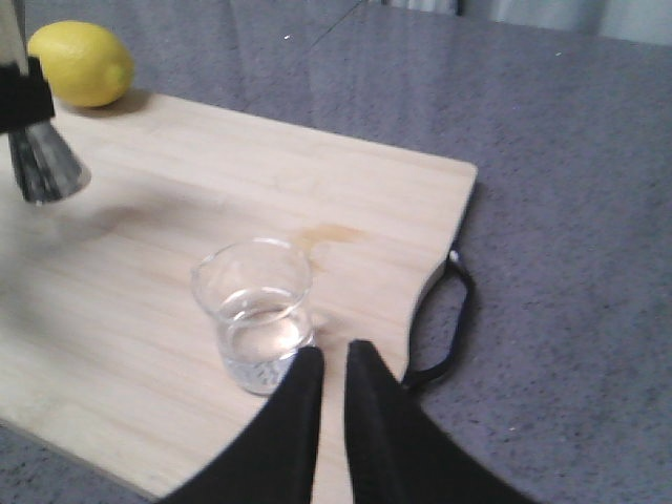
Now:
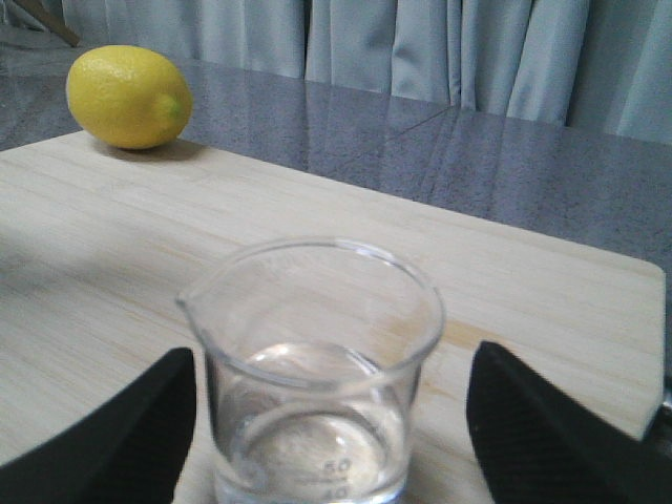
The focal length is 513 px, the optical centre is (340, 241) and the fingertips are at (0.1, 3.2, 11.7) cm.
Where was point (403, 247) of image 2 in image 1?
[308, 172]
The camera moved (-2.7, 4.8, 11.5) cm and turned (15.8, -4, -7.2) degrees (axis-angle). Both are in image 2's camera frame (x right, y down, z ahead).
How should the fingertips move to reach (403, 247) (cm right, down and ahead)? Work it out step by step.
Same point in image 1: (308, 172)
Lens distortion: small
Without the rotation = (308, 172) rotated by (-15.8, 4, 7.2) degrees = (344, 313)
Shift in y = 313 - 247 = 66 px
Pixels from centre = 313 - 241 = 72 px
Depth = (focal length · move down - pixels from centre · move ahead) / shift = (513 · 4.8 - 72 · 11.5) / 66 = (2462.4 - 828) / 66 = 1634.4 / 66 = 24.8 cm
Right of the camera = (x - centre x) · depth / focal length = (403 - 340) · 24.8 / 513 = 3.0 cm
Down from the camera = (y - centre y) · depth / focal length = (247 - 241) · 24.8 / 513 = 0.3 cm
Offset = (right, down, depth) - fingertips = (3.0, 0.3, 24.8) - (0.1, 3.2, 11.7) = (2.9, -2.9, 13.1) cm
Between the fingers? no
